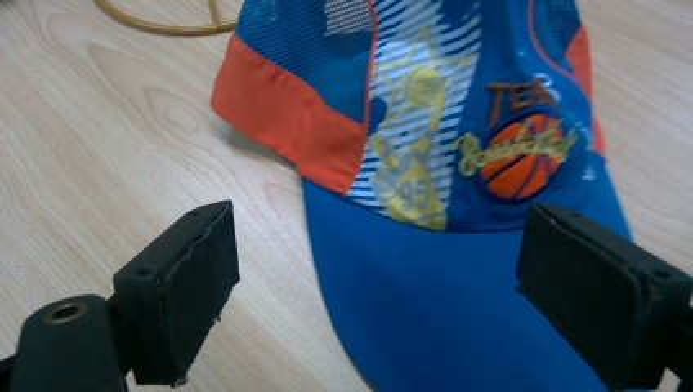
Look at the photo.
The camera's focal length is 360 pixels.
Please tell me the depth of the blue cap @ <456, 203> as seen from the camera. Report lengths in inches. Roughly is fine. Answer in JSON.
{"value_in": 5}
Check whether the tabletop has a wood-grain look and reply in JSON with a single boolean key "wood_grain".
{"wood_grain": true}
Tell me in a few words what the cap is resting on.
A light wood-grain surface
depth from camera for the point at <160, 90>
Report lengths in inches. Roughly is fine. Answer in JSON.
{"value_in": 8}
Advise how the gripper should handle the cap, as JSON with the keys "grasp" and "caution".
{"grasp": "pinch the edge of the brim between the jaws and lift slowly", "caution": "use light force so the soft fabric and mesh are not crushed or snagged"}
